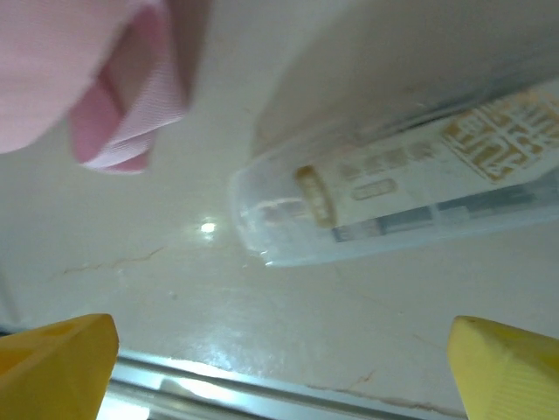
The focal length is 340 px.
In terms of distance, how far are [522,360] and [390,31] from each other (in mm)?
86

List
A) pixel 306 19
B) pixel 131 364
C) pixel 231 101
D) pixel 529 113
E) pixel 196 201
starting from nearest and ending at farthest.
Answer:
pixel 529 113
pixel 306 19
pixel 231 101
pixel 196 201
pixel 131 364

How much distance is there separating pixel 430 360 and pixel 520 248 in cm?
6.3

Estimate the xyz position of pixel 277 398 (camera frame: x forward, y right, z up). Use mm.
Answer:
(196, 0, -108)

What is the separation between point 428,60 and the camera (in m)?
0.095

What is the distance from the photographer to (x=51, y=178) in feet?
0.589

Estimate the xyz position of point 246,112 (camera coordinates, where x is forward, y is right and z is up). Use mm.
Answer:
(122, -11, 35)

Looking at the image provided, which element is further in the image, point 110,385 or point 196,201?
point 110,385

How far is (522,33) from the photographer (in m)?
0.085

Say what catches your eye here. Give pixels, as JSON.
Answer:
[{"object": "clear tube", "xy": [402, 184]}]

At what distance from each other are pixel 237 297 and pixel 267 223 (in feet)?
0.198

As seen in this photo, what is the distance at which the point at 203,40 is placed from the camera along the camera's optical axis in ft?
0.378

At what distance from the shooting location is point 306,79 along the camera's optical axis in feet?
0.357

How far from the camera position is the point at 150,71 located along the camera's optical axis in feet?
0.411

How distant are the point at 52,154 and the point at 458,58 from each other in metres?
0.180

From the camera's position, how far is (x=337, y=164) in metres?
0.100

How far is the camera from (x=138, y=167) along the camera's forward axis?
15.0cm

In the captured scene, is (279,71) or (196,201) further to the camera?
(196,201)
